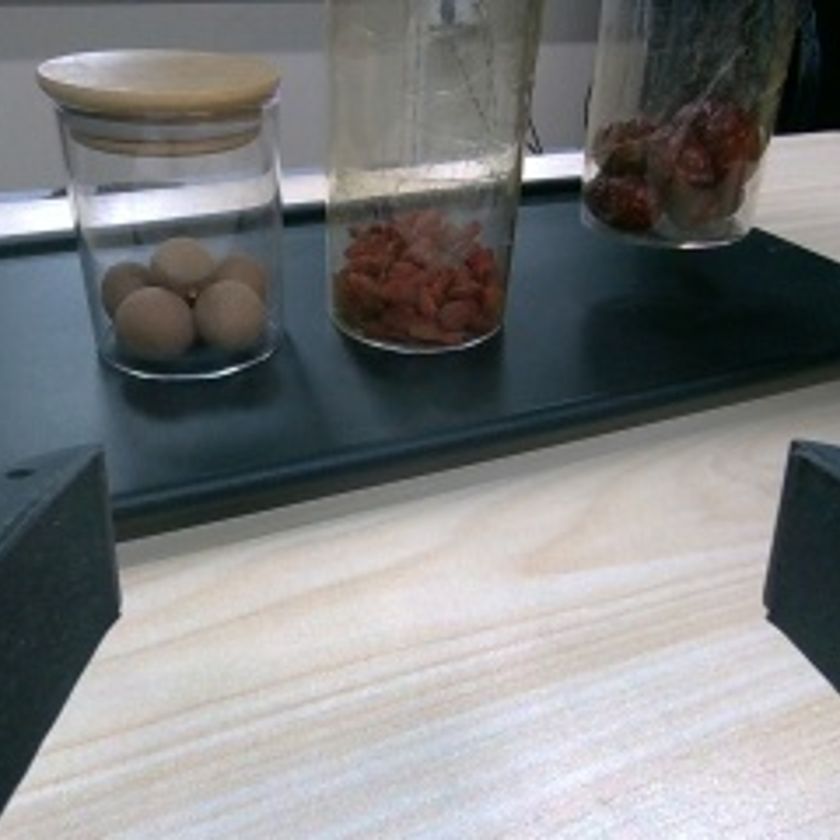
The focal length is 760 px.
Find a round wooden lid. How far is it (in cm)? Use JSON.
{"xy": [127, 82], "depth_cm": 19.9}
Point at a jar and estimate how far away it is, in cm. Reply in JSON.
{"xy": [166, 113], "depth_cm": 19.5}
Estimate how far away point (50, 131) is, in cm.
145.9
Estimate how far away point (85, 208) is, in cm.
21.7
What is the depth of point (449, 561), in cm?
18.7
